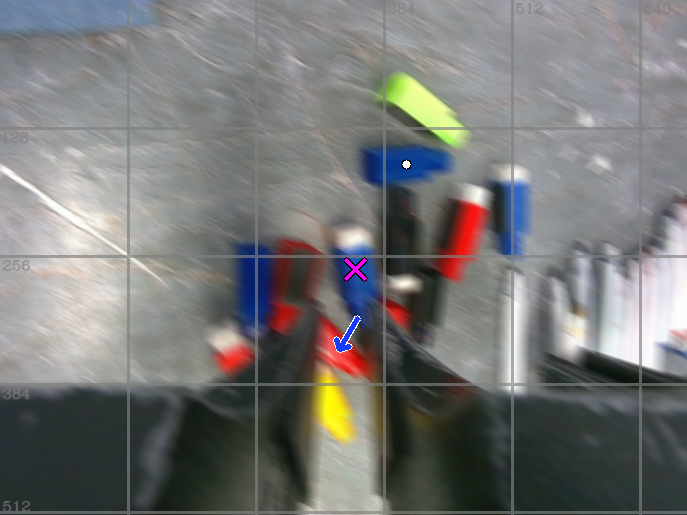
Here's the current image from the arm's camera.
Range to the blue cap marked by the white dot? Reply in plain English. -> The blue cap marked by the white dot sits about 15.9 centimeters away.
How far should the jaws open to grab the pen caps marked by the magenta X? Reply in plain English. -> Roughly 1.6 centimeters.
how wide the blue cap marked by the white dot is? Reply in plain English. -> Roughly 1.3 centimeters.
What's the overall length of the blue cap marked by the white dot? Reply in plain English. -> close to 3.6 centimeters
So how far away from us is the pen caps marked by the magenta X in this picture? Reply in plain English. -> It's about 16.1 centimeters away.
